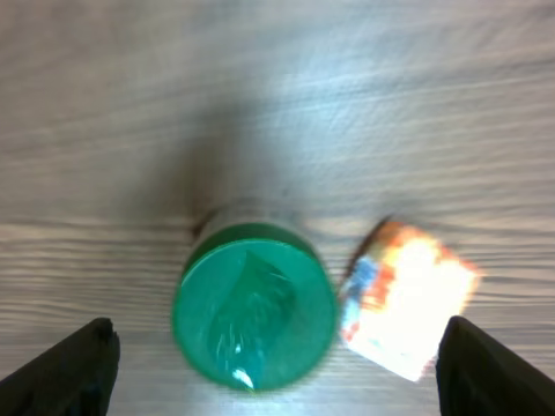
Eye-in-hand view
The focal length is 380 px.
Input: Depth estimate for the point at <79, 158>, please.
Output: ~20.8 cm
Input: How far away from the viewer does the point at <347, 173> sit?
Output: ~22.0 cm
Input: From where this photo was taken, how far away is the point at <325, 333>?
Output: ~14.2 cm
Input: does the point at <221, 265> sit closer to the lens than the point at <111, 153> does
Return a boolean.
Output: true
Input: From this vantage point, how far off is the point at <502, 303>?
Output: ~24.1 cm
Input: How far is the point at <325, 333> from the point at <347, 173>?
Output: ~10.5 cm
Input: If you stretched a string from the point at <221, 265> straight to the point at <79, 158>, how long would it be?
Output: ~12.7 cm
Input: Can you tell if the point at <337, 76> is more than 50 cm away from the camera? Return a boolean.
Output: false
